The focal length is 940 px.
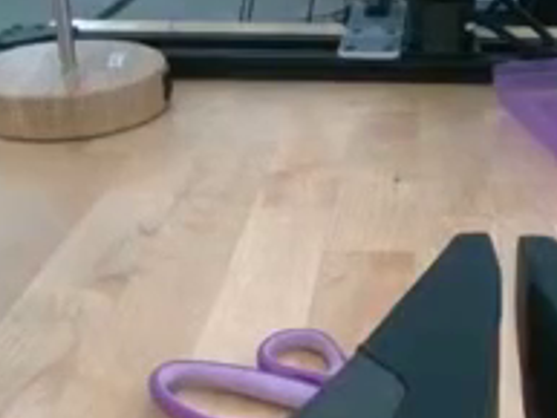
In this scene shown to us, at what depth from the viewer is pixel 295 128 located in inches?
25.95

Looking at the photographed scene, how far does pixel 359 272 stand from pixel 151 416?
13.7cm

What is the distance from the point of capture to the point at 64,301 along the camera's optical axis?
1.554ft

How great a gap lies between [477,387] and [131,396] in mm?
344

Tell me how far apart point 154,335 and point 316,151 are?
0.223m

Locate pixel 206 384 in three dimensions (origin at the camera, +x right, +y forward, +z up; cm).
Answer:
(-2.8, 40.2, -7.2)

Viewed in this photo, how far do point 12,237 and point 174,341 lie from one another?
14.8cm

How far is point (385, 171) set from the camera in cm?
58.8

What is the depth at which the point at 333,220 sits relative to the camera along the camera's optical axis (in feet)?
1.740

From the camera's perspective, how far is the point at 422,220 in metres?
0.523

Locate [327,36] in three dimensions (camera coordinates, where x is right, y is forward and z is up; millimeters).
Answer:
(45, 815, 152)

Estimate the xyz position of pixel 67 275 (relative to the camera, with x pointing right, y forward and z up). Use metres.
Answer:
(-0.103, 0.494, -0.032)

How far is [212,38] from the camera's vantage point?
835mm

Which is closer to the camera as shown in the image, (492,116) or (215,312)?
(215,312)

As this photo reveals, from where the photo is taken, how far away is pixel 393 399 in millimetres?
69

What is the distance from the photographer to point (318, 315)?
0.445m

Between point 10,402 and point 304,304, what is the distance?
133mm

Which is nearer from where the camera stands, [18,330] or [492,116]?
[18,330]

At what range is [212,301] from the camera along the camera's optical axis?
46.3 cm

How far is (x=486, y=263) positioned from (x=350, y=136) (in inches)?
21.60
